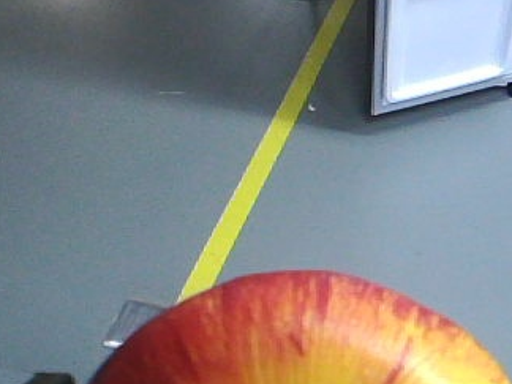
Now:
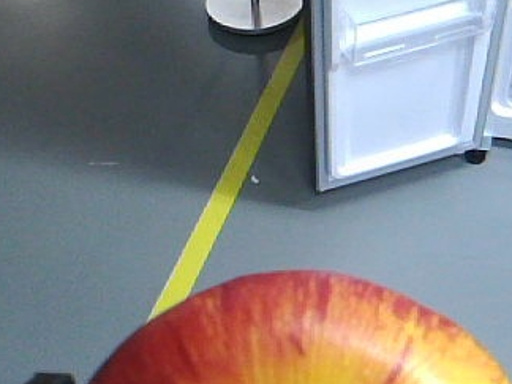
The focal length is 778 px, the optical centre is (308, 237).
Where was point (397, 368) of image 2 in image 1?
moved
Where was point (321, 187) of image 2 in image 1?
[375, 111]
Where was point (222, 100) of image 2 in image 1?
[279, 39]
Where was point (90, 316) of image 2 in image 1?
[167, 219]
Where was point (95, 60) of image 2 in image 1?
[160, 3]
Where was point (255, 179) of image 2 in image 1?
[311, 107]
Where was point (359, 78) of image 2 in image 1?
[418, 2]
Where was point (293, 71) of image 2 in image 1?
[345, 16]
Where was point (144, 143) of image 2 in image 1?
[209, 75]
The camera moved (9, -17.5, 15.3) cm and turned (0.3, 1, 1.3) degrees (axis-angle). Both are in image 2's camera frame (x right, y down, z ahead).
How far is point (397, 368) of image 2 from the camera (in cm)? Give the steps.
Match in image 1: it moved, so can't triangulate
Depth ≈ 10.1 cm
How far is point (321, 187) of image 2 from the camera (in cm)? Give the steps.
Match in image 1: (375, 111)
Lens distortion: small
Corrected for the turn = (375, 111) rotated by (-0.3, -1, -1.3) degrees = (358, 114)
Disparity in y = 114 - 187 = -73 px
Pixels from centre = 114 - 237 = -123 px
Depth = (focal length × move down - pixels from centre × move ahead) / disparity = (778 × (-17.5) - (-123) × 15.3) / (-73) = (-13615 - (-1881.9)) / (-73) = -11733.1 / (-73) = 160.7 cm
